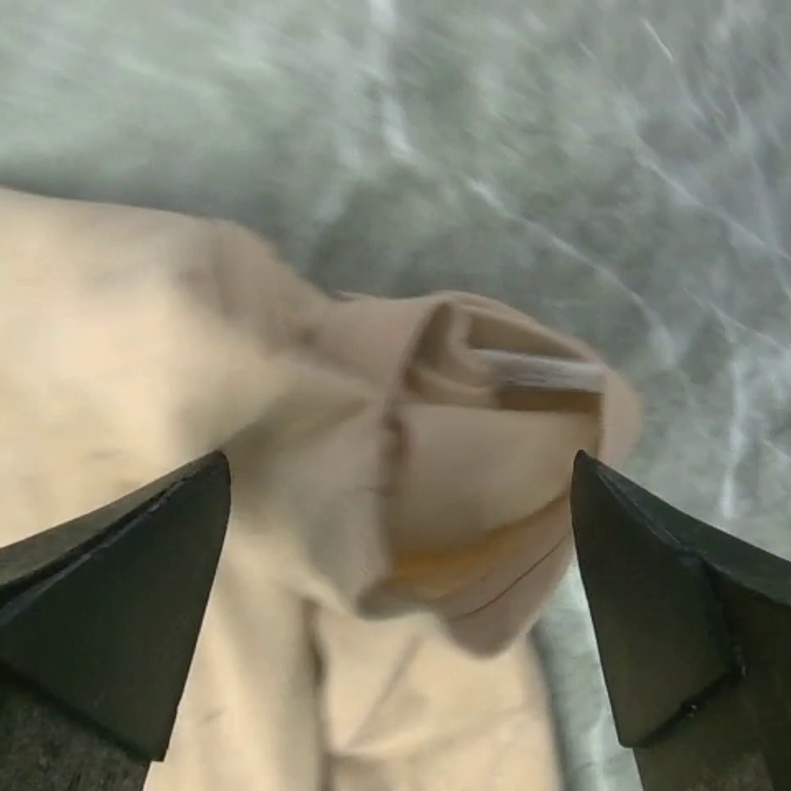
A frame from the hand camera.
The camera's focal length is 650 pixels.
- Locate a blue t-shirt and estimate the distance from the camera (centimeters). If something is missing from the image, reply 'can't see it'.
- can't see it
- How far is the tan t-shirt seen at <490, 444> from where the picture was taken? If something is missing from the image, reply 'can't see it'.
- 17.4 cm
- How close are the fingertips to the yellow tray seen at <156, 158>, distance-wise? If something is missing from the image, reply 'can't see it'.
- can't see it
